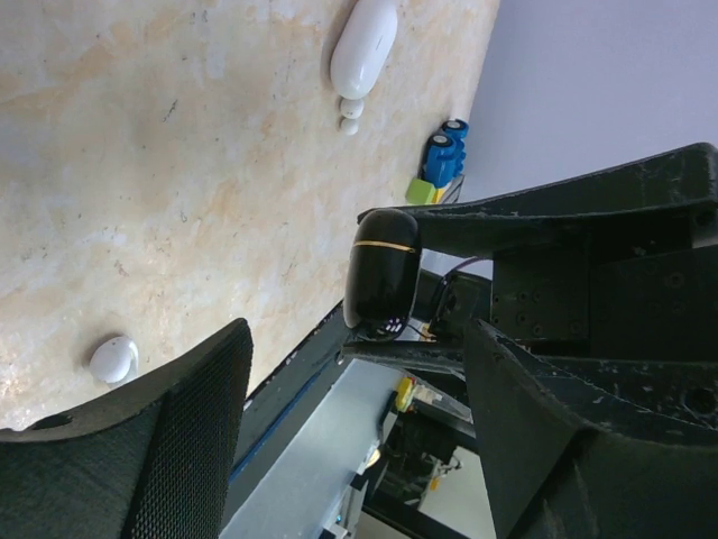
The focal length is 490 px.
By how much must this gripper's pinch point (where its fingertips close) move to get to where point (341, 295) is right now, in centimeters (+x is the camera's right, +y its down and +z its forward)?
(-1.7, 0.7, 33.9)

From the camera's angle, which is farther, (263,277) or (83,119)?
(263,277)

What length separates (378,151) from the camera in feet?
1.42

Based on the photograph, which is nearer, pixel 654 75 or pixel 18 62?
pixel 18 62

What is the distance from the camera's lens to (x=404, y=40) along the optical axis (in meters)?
0.40

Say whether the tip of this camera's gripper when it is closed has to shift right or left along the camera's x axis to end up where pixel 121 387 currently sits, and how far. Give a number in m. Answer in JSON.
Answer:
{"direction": "left", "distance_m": 0.043}

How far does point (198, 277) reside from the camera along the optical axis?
257 millimetres

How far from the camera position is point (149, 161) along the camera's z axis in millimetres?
198

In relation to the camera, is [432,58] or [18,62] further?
[432,58]

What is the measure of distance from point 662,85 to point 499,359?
0.70m

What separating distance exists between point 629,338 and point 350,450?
0.69 m

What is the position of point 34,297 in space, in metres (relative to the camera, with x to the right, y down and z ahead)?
(-0.117, 0.010, 0.172)

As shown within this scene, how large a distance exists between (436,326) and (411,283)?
41.8 centimetres

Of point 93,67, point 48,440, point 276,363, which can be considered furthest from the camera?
point 276,363

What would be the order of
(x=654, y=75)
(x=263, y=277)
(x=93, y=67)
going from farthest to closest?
(x=654, y=75), (x=263, y=277), (x=93, y=67)

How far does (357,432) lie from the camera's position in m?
0.79

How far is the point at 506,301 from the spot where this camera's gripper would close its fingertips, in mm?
90

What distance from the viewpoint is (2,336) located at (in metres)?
0.17

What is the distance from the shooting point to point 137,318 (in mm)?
226

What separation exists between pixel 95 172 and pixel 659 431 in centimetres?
18.6

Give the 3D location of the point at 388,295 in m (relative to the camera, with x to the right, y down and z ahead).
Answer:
(0.009, 0.008, 0.148)

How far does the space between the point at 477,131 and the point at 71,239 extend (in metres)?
0.71

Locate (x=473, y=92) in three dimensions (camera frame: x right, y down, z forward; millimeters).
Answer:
(165, -253, 694)

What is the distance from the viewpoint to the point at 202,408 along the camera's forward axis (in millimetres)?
101

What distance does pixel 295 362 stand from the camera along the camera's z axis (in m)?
0.43

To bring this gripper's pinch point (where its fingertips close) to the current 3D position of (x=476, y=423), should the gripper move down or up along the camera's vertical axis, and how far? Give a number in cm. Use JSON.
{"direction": "down", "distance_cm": 2.3}

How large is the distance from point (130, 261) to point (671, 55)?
27.95 inches
